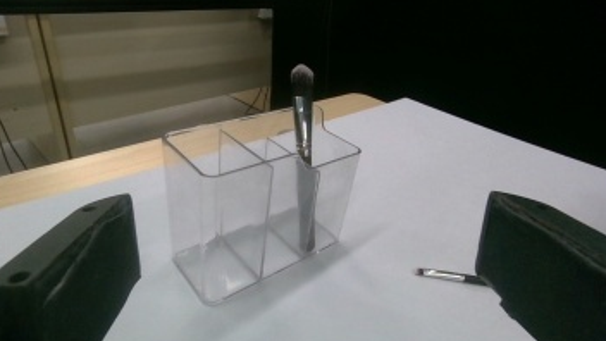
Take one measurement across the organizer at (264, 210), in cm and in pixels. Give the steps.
True size: about 14.0 cm
Edge pixels: (171, 229), (345, 141)
Apparent size = sqrt((345 - 171)^2 + (229 - 141)^2) = 195 px
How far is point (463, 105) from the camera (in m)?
1.050
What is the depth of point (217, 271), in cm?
23.4
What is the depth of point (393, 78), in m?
1.235
